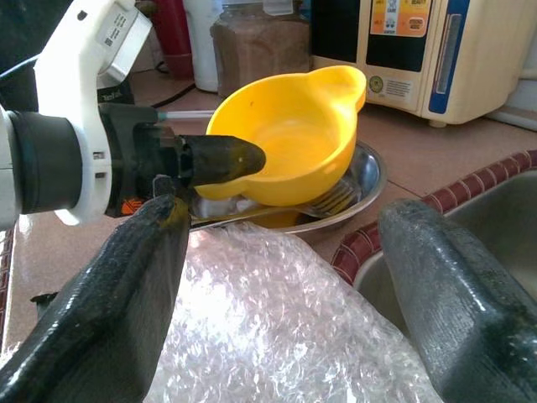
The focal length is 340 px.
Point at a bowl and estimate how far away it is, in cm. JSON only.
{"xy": [285, 133], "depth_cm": 28.1}
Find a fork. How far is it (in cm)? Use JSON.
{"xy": [332, 199], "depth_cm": 24.4}
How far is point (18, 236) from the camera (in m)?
0.26
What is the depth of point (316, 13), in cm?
43.1
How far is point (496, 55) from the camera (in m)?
0.32
